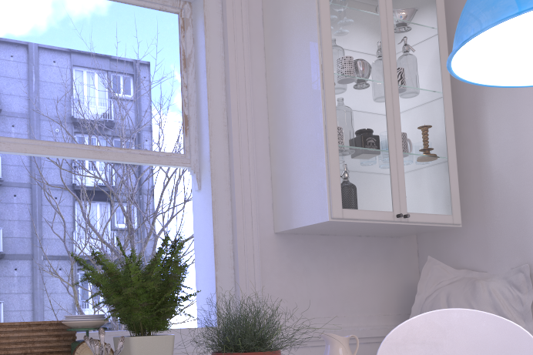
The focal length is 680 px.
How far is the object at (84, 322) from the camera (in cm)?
231.8
